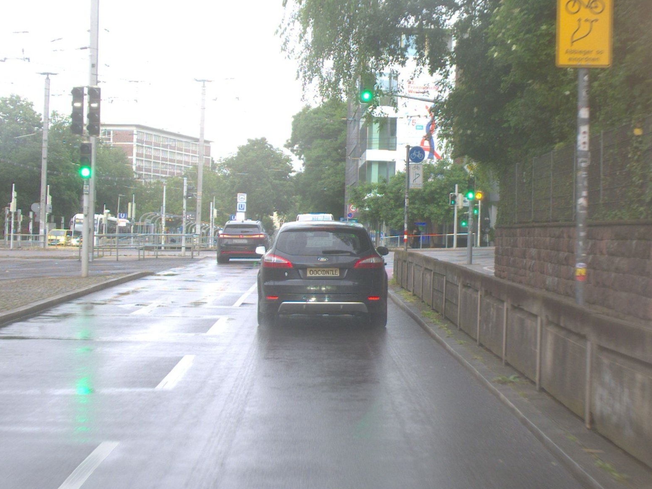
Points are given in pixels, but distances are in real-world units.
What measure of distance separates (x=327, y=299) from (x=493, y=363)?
4430mm

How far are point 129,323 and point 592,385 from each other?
39.0 feet

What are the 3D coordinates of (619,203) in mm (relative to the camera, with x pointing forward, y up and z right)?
(20428, 588, 4187)

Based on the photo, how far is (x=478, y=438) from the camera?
10.2 m

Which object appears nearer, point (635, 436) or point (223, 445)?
point (635, 436)

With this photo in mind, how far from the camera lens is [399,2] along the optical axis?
2881cm

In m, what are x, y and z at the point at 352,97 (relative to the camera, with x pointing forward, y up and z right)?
(32.04, 3.27, 0.58)

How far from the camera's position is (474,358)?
15.5m

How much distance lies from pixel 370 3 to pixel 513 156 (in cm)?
528

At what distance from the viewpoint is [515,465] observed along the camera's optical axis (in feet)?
29.7

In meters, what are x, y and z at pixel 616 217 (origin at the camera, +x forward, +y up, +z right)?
(20.60, 0.38, 4.17)

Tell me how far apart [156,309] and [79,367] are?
364 inches

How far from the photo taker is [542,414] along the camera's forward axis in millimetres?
11013

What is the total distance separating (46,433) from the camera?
10267 millimetres

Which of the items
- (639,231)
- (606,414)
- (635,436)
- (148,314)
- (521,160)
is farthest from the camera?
(521,160)

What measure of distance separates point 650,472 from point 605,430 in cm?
134

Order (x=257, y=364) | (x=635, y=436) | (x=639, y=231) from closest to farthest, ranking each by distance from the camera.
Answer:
1. (x=635, y=436)
2. (x=257, y=364)
3. (x=639, y=231)

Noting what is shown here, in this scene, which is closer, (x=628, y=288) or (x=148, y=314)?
(x=628, y=288)

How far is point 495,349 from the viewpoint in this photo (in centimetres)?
1553

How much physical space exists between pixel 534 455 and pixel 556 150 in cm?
1925

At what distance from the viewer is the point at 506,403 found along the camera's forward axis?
12.1 metres

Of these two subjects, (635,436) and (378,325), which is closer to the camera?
(635,436)

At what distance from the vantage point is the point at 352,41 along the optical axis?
102 ft
